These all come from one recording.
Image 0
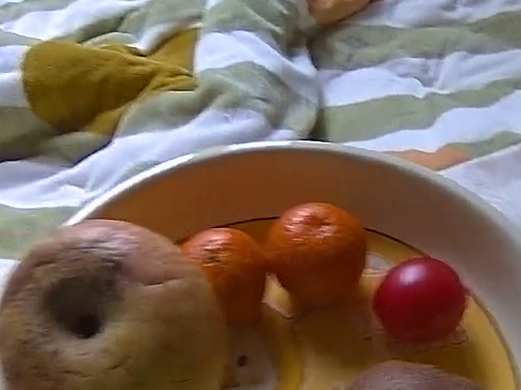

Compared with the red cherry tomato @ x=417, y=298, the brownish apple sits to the left in the photo.
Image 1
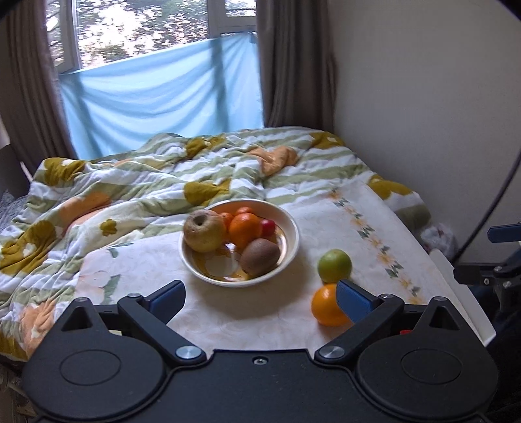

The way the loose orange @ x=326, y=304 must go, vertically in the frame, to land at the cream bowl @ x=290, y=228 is up.
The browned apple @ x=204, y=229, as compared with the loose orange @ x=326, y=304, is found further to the left in the image.
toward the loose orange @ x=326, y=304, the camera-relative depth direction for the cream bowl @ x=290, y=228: closer
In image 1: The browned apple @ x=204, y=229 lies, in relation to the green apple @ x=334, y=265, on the left side of it in the image.
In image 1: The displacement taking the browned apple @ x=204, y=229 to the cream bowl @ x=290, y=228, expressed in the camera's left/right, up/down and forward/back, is 13.7 cm to the right, 0.2 cm up and 5.1 cm forward.
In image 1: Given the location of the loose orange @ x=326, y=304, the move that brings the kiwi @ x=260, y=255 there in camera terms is 8.1 cm to the right, 5.5 cm down and 6.3 cm back.
